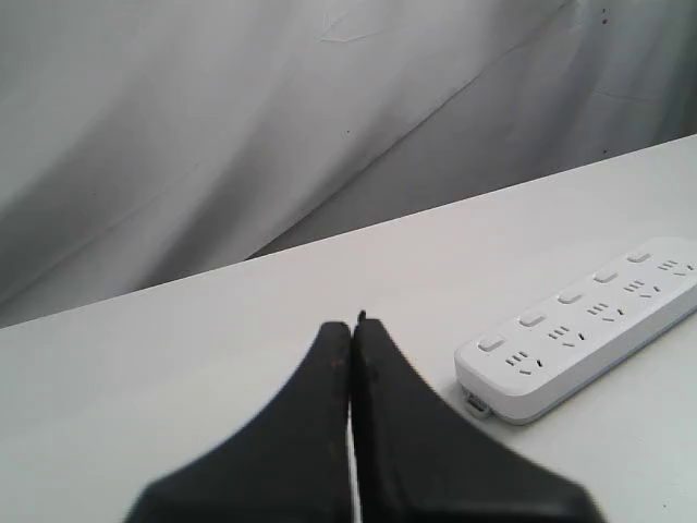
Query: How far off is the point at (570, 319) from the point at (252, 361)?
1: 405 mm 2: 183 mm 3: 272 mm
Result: 3
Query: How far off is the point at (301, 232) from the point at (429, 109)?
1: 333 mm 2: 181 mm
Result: 1
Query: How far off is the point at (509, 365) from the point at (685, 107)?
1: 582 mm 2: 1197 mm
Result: 2
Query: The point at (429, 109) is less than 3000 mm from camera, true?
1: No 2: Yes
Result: 2
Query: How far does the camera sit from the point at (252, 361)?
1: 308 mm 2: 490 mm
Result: 2
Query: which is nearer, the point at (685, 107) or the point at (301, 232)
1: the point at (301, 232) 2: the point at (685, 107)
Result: 1
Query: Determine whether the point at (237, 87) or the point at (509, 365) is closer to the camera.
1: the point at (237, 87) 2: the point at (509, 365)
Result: 2
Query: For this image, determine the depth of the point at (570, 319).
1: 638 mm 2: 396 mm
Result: 2
